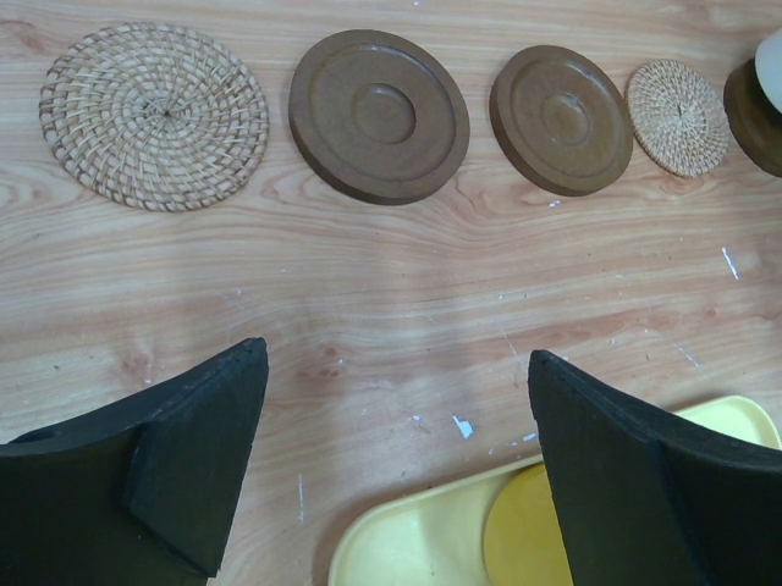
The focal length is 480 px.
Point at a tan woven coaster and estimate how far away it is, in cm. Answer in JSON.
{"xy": [155, 116], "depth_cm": 24.5}
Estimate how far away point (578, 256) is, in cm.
31.4
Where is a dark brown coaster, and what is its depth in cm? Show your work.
Pixel: (375, 110)
Opposite edges: (310, 50), (443, 184)
Span in the image = √((443 − 310)² + (184 − 50)²) = 189 px
True span ≈ 10.9 cm
Depth = focal length × true span ÷ span in the image = 480 × 10.9 ÷ 189 = 27.7 cm
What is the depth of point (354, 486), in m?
0.240
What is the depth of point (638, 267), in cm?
32.8
